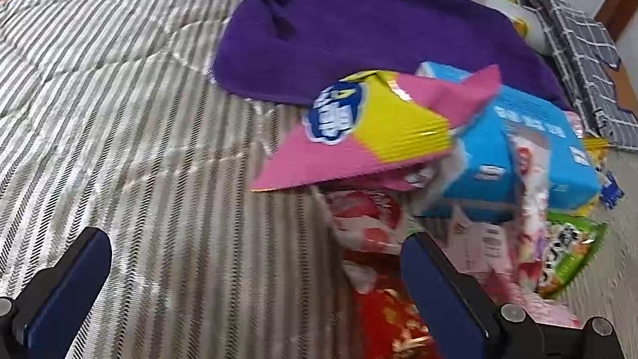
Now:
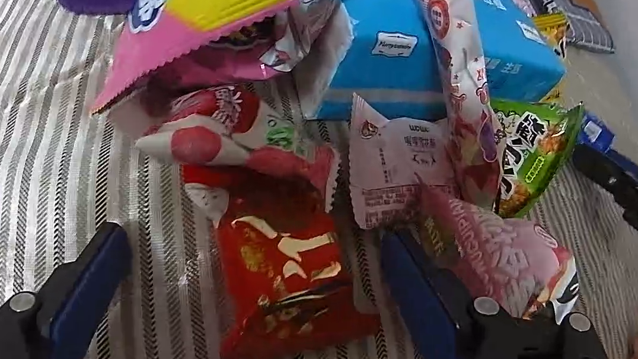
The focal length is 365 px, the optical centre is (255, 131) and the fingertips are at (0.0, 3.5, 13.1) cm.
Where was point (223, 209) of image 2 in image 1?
[372, 282]
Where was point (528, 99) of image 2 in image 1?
[570, 208]
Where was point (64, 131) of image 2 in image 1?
[232, 203]
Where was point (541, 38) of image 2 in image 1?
[587, 160]
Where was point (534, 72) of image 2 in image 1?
[578, 189]
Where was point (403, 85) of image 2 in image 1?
[487, 198]
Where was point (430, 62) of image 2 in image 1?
[509, 185]
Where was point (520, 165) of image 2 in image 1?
[557, 262]
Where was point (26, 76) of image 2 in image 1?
[191, 145]
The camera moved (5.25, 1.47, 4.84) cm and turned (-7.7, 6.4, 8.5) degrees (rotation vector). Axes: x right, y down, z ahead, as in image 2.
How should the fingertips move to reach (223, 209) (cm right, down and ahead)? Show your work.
Same point in image 1: (372, 282)
Lens distortion: too large to triangulate
Depth ≈ 11.1 cm
Right of the camera = (x - centre x) * depth / focal length = (223 - 255) * 11.1 / 365 = -1.0 cm
Down from the camera = (y - centre y) * depth / focal length = (209 - 131) * 11.1 / 365 = 2.4 cm
From the fingertips = (right, down, depth) - fingertips = (-1.0, 2.4, 11.1) - (0.0, 3.5, 13.1) = (-1.0, -1.1, -2.0) cm
Between the fingers? maybe
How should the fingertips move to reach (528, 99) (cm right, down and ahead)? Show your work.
Same point in image 1: (570, 208)
Lens distortion: too large to triangulate
Depth ≈ 17.4 cm
Right of the camera ≈ 16.5 cm
Down from the camera ≈ -1.9 cm
From the fingertips = (right, down, depth) - fingertips = (16.5, -1.9, 17.4) - (0.0, 3.5, 13.1) = (16.5, -5.4, 4.3) cm
Between the fingers? no
